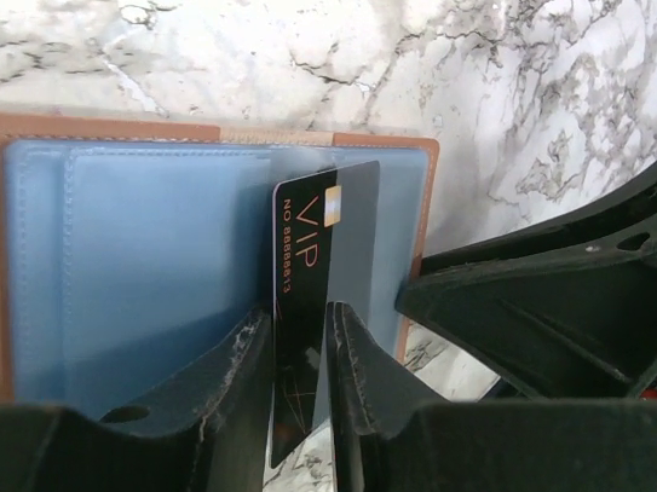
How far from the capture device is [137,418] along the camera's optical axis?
0.071 metres

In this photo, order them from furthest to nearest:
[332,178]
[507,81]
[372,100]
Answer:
[507,81] → [372,100] → [332,178]

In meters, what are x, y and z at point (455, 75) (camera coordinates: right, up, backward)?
(0.053, 0.071, -0.217)

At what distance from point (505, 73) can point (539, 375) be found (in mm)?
144

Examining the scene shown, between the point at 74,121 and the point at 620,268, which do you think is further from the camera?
the point at 620,268

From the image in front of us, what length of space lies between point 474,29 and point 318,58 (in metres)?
0.095

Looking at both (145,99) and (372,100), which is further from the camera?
(372,100)

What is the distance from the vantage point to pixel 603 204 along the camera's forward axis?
7.40 inches

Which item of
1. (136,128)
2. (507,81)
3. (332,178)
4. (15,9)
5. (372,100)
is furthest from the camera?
(507,81)

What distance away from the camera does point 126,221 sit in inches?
4.44

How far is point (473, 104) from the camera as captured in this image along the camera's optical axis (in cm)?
23.2

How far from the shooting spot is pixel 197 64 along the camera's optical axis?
5.20 inches

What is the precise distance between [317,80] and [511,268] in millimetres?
87

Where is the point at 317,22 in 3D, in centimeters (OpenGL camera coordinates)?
(-0.3, 6.7, -15.8)

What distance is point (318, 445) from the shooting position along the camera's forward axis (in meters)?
0.199

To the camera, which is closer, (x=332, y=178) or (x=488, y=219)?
(x=332, y=178)

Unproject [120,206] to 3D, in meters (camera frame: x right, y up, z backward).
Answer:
(-0.044, 0.008, -0.111)

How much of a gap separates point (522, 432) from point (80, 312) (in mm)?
102

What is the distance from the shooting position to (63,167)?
0.332 ft

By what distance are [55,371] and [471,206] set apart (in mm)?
191

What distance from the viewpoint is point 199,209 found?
125 millimetres

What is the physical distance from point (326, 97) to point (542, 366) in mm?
116

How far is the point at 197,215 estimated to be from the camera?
0.125 meters
